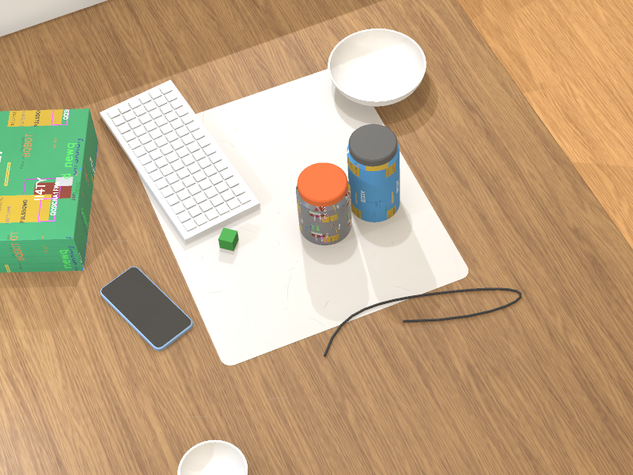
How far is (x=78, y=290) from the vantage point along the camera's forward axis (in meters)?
2.24

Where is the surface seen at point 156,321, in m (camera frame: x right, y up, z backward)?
(-0.234, -0.122, -2.190)

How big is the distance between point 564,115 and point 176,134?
122.3 centimetres

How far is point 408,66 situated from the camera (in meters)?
2.45

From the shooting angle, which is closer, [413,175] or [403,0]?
[413,175]

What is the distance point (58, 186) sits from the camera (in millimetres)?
2250

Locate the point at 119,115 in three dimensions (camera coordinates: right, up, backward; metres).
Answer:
(-0.318, 0.197, -2.417)

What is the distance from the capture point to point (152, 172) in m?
2.35

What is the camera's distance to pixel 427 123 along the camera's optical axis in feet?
7.86

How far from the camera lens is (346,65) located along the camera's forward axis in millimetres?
2458

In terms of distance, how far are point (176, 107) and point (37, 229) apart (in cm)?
34.4

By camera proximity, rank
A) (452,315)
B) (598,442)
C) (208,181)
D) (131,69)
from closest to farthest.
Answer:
(598,442)
(452,315)
(208,181)
(131,69)

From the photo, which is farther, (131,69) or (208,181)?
(131,69)

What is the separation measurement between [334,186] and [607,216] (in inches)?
16.73

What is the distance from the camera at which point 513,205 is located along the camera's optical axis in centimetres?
229.2

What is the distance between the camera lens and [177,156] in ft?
7.75

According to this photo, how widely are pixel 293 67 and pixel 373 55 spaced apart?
0.438 ft
